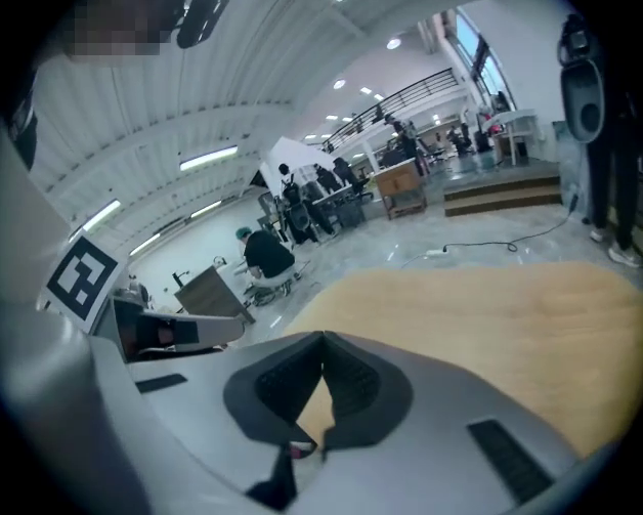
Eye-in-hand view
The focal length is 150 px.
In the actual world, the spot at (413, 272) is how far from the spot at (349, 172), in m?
About 3.223 m

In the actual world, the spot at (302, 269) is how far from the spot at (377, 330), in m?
About 1.936 m

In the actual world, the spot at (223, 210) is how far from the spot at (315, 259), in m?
About 4.181 m

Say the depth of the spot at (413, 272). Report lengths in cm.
About 43.2 cm

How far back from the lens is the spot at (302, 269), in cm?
About 222.8 cm

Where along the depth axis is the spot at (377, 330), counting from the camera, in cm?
About 33.6 cm

